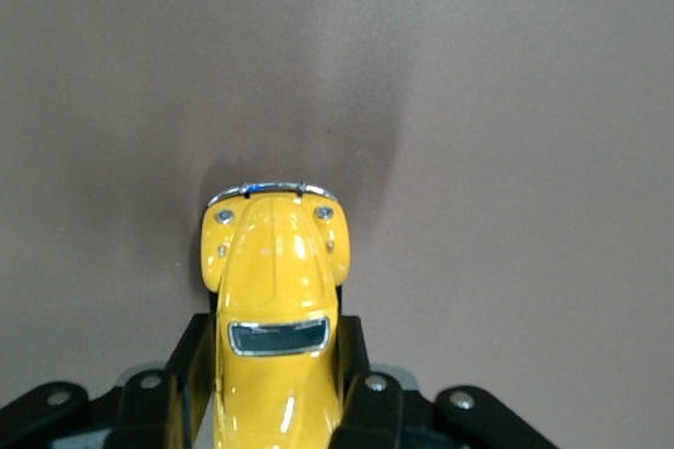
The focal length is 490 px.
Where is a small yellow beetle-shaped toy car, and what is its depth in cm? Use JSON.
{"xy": [274, 334], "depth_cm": 13.4}
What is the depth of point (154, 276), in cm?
15.8
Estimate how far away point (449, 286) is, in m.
0.173
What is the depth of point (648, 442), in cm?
19.7
